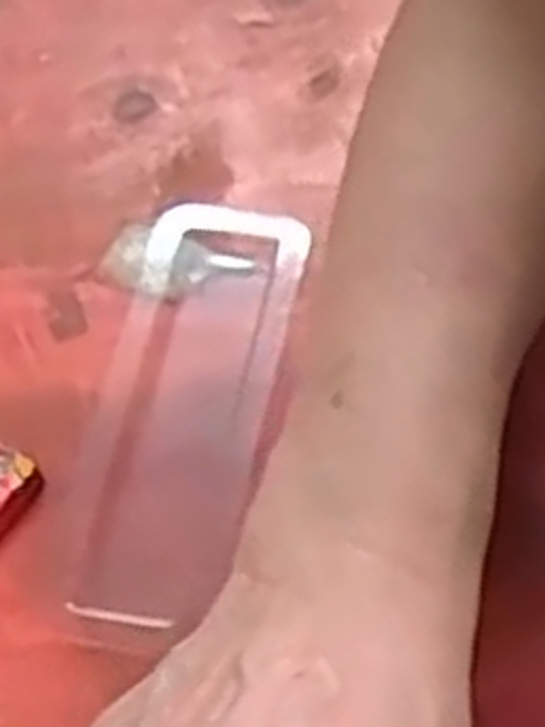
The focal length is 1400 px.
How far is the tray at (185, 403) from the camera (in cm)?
39.3
